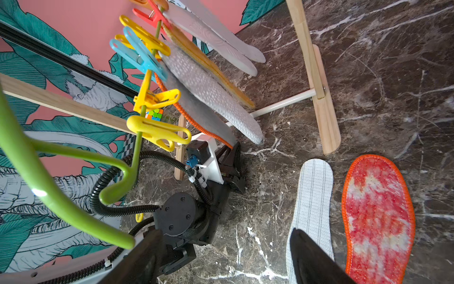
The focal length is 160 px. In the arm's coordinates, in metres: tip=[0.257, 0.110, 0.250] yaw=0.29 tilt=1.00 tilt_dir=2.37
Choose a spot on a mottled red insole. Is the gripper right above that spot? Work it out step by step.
Mottled red insole: at (377, 206)
Spot straight below the gripper: (310, 220)
Gap right in the image ≈ 0.091 m
Gap up in the image ≈ 0.021 m
Image right, in the arm's axes = (cos(yaw), sin(yaw)) = (cos(0.29), sin(0.29)) = (0.958, 0.286)
Image up, in the arm's axes = (-sin(yaw), cos(yaw)) = (-0.286, 0.958)
Move = gap right × image right + gap up × image up = 0.091 × (0.958, 0.286) + 0.021 × (-0.286, 0.958) = (0.081, 0.046) m
Target = tip + move = (0.257, 0.110) + (0.081, 0.046) = (0.338, 0.156) m
Distance to move = √(0.081² + 0.046²) = 0.093 m
Lined up (within 0.02 m)? 0.093 ≥ 0.02, so no
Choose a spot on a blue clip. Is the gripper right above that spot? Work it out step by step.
Blue clip: at (144, 61)
Spot straight below the gripper: (310, 220)
Gap right in the image ≈ -0.086 m
Gap up in the image ≈ 0.154 m
Image right, in the arm's axes = (cos(yaw), sin(yaw)) = (cos(0.29), sin(0.29)) = (0.958, 0.286)
Image up, in the arm's axes = (-sin(yaw), cos(yaw)) = (-0.286, 0.958)
Move = gap right × image right + gap up × image up = -0.086 × (0.958, 0.286) + 0.154 × (-0.286, 0.958) = (-0.126, 0.123) m
Target = tip + move = (0.257, 0.110) + (-0.126, 0.123) = (0.131, 0.233) m
Distance to move = √((-0.126)² + 0.123²) = 0.176 m
Lined up (within 0.02 m)? 0.176 ≥ 0.02, so no
